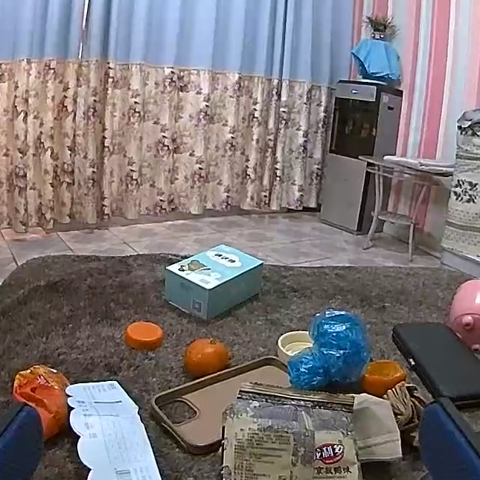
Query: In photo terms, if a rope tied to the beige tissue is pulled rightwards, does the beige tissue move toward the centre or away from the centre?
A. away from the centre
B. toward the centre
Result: A. away from the centre
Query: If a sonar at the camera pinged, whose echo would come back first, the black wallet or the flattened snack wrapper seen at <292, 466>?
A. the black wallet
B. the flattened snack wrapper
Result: B. the flattened snack wrapper
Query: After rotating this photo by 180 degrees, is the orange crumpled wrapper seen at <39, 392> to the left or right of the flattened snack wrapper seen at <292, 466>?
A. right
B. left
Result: A. right
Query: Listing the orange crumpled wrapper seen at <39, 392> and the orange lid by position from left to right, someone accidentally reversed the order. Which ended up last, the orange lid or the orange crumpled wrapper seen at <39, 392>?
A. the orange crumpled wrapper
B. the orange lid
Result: A. the orange crumpled wrapper
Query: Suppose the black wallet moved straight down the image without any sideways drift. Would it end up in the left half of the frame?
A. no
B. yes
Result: A. no
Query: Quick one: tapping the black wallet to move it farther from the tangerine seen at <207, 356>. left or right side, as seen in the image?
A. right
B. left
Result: B. left
